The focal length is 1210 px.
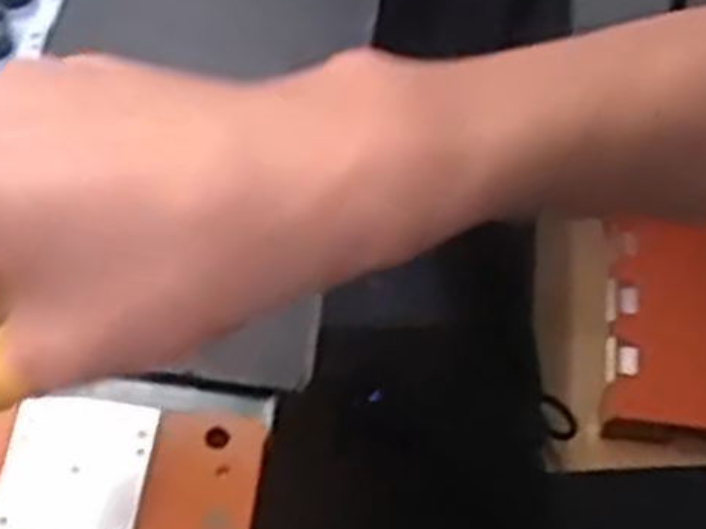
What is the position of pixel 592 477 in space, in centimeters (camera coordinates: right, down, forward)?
(19.5, 17.4, 99.0)

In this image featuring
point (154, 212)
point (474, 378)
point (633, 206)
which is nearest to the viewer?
point (154, 212)

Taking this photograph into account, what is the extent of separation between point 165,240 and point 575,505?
2.635ft

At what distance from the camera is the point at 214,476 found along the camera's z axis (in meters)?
0.374

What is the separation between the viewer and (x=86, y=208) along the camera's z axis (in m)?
0.269

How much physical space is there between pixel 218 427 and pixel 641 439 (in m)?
0.693

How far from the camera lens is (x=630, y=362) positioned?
1.027 metres

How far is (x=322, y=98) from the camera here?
0.960 ft

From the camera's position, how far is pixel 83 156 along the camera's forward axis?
272 millimetres

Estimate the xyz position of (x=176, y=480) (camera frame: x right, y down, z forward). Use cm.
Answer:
(-5.5, 6.7, 37.2)

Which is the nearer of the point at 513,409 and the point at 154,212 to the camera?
the point at 154,212

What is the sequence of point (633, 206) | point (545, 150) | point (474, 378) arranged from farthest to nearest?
point (474, 378) → point (633, 206) → point (545, 150)

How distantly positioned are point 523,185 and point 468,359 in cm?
69.0

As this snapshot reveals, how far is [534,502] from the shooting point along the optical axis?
1014 mm

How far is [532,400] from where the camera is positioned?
1.008 m

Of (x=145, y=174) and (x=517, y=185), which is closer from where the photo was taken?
(x=145, y=174)

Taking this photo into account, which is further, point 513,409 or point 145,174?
point 513,409

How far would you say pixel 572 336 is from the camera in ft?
3.370

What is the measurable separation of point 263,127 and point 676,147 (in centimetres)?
12.6

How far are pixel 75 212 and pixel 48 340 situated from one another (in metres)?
0.033

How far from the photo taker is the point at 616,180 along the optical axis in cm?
34.3

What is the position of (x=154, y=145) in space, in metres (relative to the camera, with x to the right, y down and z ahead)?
(-0.045, -0.027, 0.275)
